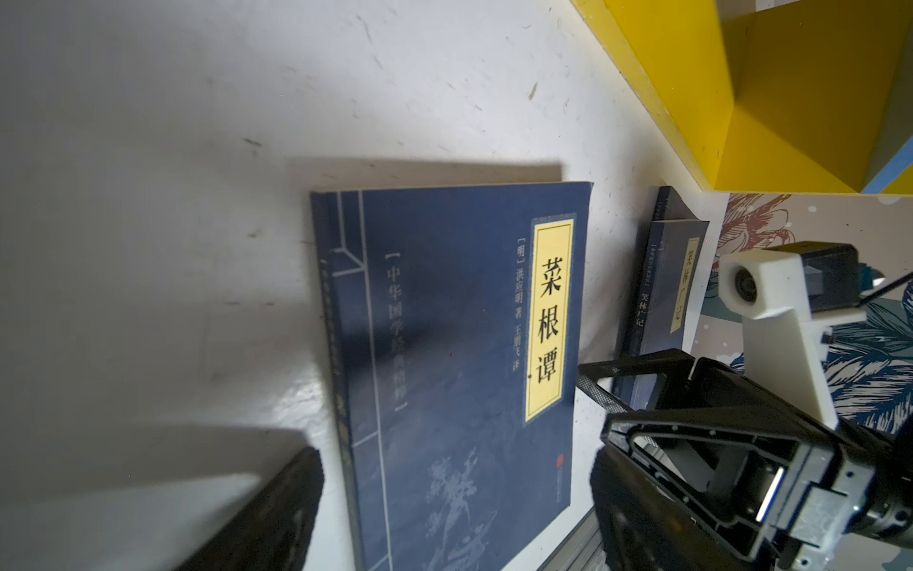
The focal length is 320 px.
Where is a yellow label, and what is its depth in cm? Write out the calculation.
Location: (553, 234)
Opposite edges: (541, 411), (553, 221)
Size in pixels = √((553 - 541)² + (411 - 221)²) = 190 px
True size ≈ 9.2 cm
Depth = focal length · true size / size in pixels = 320 · 9.2 / 190 = 15.5 cm
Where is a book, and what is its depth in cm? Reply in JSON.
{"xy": [451, 270], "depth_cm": 10.7}
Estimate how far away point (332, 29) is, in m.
0.077
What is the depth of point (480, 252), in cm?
11.5
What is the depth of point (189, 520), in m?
0.076
